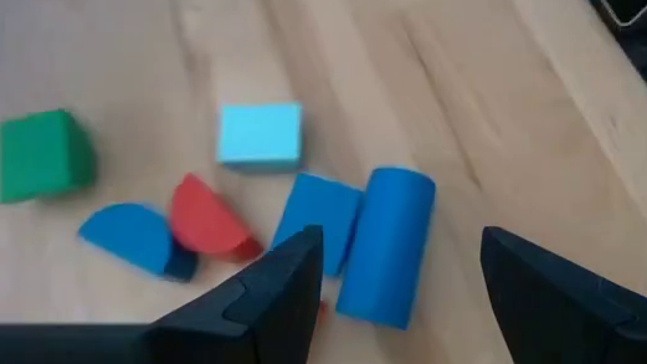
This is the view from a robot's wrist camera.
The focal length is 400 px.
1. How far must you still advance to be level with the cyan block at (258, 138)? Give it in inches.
3.1 inches
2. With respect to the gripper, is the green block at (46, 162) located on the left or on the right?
Left
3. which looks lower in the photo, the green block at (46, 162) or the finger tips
The finger tips
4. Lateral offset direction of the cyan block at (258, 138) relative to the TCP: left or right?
Left
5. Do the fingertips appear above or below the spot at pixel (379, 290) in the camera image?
Above
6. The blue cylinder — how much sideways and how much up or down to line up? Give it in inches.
Left: 0.1 inches, then down: 1.0 inches
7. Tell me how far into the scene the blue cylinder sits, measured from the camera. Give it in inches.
6.1 inches
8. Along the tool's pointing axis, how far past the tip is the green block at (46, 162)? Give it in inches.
2.6 inches
